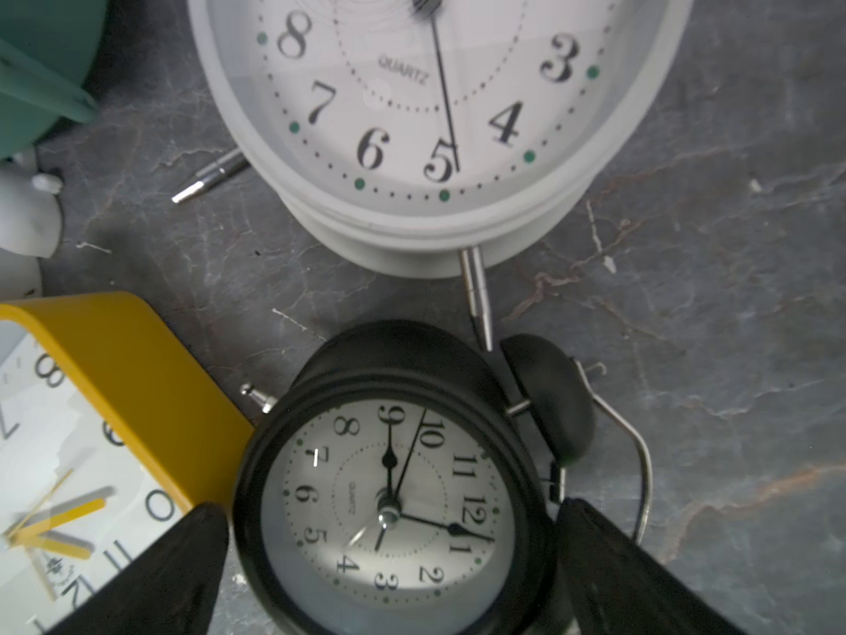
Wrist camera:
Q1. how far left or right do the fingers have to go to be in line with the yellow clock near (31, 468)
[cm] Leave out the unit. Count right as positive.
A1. -13

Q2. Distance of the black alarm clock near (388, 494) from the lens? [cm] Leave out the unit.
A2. 9

